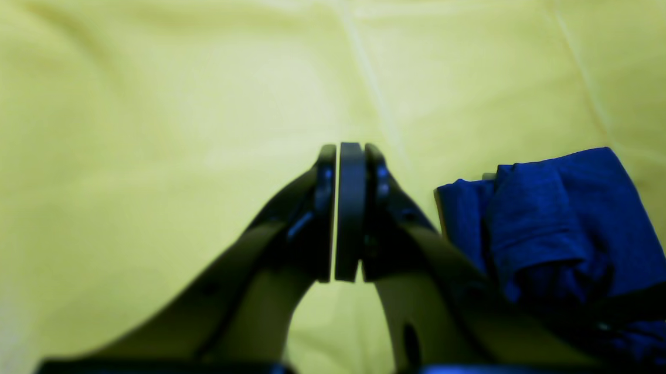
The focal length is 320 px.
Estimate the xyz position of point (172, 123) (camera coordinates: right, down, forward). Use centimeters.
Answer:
(-9.4, -3.8, 19.2)

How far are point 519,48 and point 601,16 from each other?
14.7cm

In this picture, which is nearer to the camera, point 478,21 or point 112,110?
point 112,110

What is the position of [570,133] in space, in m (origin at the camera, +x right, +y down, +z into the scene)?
(0.222, -0.050, 0.284)

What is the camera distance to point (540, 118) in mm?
276

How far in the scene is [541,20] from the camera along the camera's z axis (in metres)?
0.302

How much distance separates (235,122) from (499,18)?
10.19 inches

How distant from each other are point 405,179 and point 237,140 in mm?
116

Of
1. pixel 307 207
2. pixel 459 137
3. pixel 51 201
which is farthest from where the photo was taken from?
pixel 459 137

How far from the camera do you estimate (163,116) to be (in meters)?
0.192

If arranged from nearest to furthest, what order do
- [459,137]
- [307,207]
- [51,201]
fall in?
1. [307,207]
2. [51,201]
3. [459,137]

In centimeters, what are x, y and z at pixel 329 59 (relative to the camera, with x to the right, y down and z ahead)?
(-0.2, -9.1, 22.9)

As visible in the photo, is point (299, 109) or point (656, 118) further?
point (656, 118)

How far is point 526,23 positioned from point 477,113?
0.125 metres

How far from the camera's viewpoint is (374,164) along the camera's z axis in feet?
0.323

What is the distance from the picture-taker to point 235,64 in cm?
21.0

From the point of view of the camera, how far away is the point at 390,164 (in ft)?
0.740

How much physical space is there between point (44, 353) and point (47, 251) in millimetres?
49

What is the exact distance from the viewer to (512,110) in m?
0.268

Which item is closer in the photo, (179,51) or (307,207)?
(307,207)

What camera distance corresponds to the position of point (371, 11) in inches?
9.74

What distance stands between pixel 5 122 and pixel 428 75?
263 mm

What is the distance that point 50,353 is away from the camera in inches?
6.22
